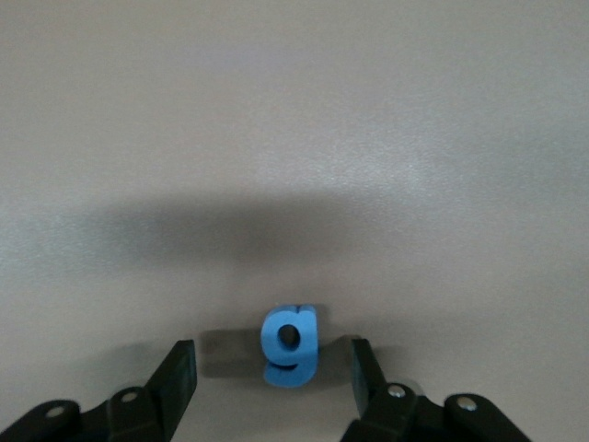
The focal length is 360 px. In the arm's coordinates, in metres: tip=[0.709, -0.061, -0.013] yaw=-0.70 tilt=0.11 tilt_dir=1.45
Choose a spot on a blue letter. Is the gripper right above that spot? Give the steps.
Blue letter: at (291, 367)
Where the gripper would land: (272, 352)
Offset right in the image ≈ 0.008 m
Offset up in the image ≈ -0.002 m
Image right, in the arm's axes = (cos(yaw), sin(yaw)) = (cos(-0.70), sin(-0.70)) = (0.765, -0.644)
Image up, in the arm's axes = (-sin(yaw), cos(yaw)) = (0.644, 0.765)
Move = offset right * image right + offset up * image up = 0.008 * (0.765, -0.644) + (-0.002) * (0.644, 0.765) = (0.005, -0.007) m
Target = tip + move = (0.709, -0.061) + (0.005, -0.007) = (0.714, -0.068) m
Distance to move = sqrt(0.005^2 + (-0.007)^2) = 0.009 m
Lined up (within 0.02 m)? 0.009 < 0.02, so yes
